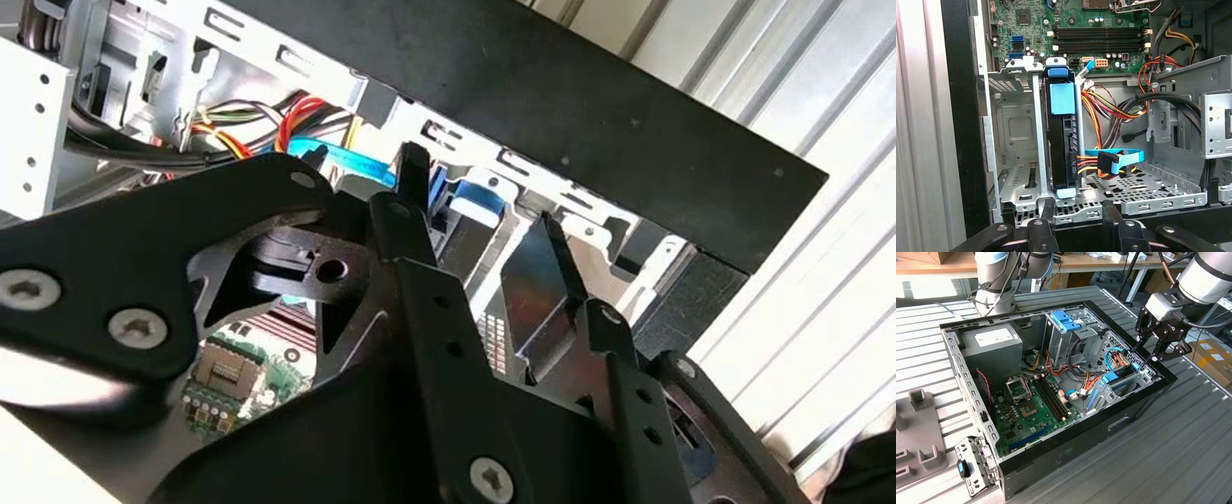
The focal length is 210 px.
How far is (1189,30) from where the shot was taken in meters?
0.345

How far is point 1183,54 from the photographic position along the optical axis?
347 mm

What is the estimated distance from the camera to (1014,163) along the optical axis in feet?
1.074

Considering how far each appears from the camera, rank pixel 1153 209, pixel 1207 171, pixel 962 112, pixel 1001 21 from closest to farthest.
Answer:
1. pixel 962 112
2. pixel 1153 209
3. pixel 1207 171
4. pixel 1001 21

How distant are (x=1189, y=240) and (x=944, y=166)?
1.103 ft

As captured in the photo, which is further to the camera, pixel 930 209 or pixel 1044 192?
pixel 930 209

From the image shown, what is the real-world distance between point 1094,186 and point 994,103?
0.191 meters

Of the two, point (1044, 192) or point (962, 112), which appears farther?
point (1044, 192)

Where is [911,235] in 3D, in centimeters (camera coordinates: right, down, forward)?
(-24.0, 16.6, 32.2)

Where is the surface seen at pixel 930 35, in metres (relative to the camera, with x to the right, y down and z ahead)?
(-0.199, -0.140, 0.307)

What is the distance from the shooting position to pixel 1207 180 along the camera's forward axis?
0.211 m

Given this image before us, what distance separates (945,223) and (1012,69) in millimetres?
292

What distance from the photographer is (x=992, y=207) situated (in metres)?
0.168

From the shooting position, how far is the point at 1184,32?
345 millimetres

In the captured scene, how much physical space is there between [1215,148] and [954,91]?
0.232m

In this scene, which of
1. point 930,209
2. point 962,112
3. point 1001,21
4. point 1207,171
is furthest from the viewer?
point 930,209

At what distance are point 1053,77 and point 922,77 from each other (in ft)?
0.799

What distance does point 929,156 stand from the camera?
1.043ft

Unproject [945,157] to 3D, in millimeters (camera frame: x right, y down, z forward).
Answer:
(-186, 44, 322)

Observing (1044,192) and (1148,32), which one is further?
(1148,32)

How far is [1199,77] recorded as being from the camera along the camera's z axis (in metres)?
0.235

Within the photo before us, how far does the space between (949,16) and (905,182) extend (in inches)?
11.24

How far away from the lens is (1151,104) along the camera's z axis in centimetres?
29.1
